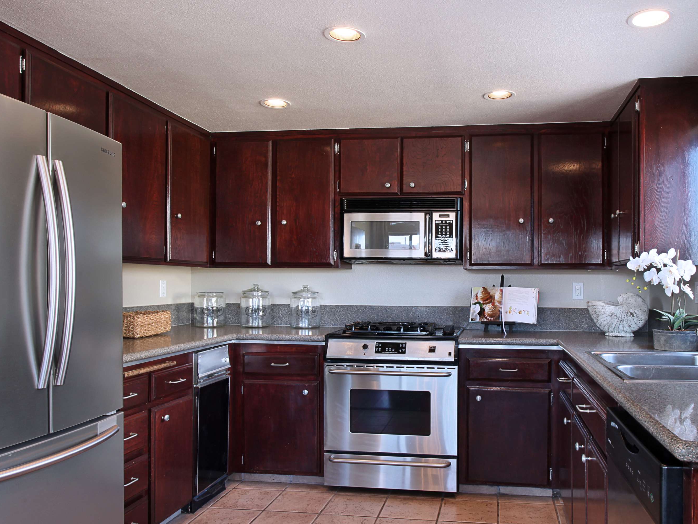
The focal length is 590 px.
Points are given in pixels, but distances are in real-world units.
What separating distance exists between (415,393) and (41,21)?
7.96ft

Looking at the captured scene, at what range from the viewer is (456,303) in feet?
12.9

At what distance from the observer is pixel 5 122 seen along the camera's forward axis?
1738 mm

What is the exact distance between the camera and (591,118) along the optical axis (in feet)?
11.3

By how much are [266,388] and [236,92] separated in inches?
65.9

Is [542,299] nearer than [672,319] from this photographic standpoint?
No

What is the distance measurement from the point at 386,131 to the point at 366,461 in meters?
2.03

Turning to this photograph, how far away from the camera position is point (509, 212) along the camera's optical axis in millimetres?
3574

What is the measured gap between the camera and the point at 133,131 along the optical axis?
3243mm

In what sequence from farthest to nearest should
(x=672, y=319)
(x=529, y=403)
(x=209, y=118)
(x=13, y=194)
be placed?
(x=209, y=118) → (x=529, y=403) → (x=672, y=319) → (x=13, y=194)

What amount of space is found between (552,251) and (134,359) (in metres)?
2.40

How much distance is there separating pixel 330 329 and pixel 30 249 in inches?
94.7

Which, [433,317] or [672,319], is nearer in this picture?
[672,319]

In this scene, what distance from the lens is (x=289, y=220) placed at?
391 centimetres

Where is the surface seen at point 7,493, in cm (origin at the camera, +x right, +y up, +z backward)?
(-94, -64, -168)

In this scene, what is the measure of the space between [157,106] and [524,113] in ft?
6.87

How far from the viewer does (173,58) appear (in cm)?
275

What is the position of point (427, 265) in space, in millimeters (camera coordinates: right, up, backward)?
(541, -27, -3947)

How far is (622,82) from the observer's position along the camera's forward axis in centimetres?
282

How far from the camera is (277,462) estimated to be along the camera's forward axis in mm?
3503

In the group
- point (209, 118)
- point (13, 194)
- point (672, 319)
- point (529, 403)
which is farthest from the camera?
point (209, 118)

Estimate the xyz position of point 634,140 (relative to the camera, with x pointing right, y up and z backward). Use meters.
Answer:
(1.42, 0.61, -2.83)
